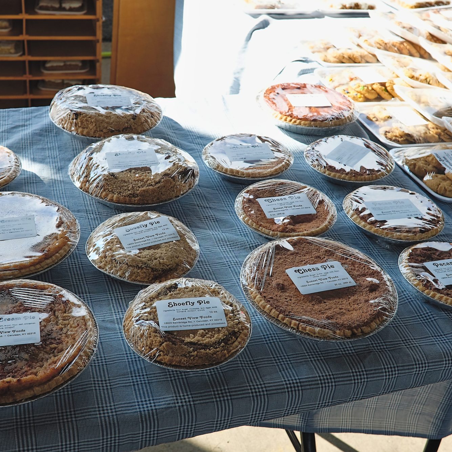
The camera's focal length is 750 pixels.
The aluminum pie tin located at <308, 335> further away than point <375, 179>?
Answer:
No.
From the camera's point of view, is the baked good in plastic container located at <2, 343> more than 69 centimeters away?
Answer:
Yes.
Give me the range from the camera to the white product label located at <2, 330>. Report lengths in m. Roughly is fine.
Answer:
Approximately 0.98 meters.
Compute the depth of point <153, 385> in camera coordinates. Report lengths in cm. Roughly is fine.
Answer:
About 99 centimeters from the camera.
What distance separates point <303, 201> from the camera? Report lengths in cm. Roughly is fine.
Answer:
Roughly 130 centimeters.
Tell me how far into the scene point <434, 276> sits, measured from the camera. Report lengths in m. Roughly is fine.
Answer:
1.16 meters.
